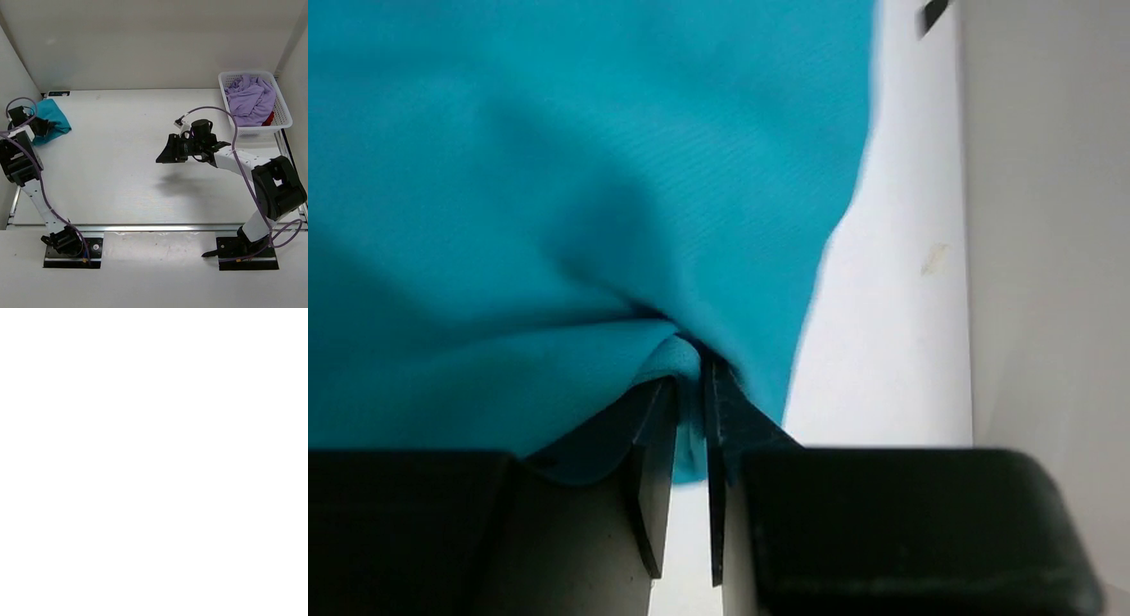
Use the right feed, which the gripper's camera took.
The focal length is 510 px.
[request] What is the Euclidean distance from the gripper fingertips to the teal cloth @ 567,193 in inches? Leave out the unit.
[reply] 2.4
